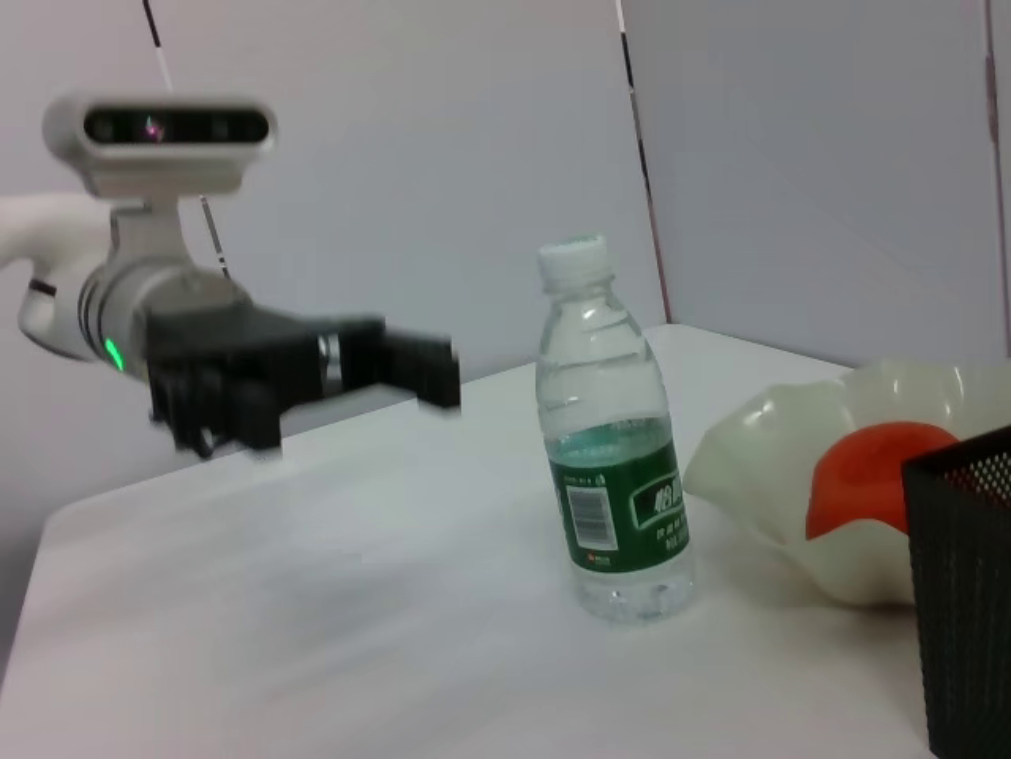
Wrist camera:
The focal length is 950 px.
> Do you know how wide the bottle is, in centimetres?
6
